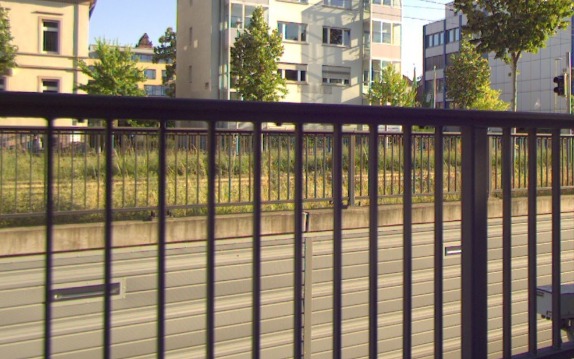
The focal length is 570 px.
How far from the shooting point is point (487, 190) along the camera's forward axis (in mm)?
8739

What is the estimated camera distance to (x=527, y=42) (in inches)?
384

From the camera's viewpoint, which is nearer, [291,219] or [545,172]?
[545,172]

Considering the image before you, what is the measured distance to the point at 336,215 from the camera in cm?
759

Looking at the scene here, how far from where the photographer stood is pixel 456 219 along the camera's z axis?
8.20 meters

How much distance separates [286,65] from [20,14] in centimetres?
2010

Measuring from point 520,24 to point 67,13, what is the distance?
34.3 m

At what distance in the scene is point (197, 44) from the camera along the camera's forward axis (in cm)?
4440

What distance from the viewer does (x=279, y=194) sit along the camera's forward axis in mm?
9147

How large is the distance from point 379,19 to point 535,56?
23302 millimetres

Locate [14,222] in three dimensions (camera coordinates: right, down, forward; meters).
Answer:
(-2.73, 0.40, 6.36)

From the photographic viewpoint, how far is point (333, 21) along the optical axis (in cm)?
4484

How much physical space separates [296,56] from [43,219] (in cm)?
3884

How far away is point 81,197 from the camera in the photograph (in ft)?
23.9

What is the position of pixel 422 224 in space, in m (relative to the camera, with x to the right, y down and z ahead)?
(1.92, 0.61, 7.99)

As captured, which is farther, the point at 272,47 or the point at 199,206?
the point at 272,47

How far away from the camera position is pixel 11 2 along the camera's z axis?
36.8 meters

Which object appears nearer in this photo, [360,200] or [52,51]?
[360,200]

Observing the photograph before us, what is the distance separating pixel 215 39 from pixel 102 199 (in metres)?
35.7

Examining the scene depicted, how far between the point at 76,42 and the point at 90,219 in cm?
3498

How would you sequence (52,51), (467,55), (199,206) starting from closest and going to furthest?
1. (199,206)
2. (467,55)
3. (52,51)

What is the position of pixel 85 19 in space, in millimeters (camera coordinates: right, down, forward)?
(-12885, -10041, 38667)

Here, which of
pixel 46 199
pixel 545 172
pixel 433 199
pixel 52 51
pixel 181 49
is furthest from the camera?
pixel 181 49
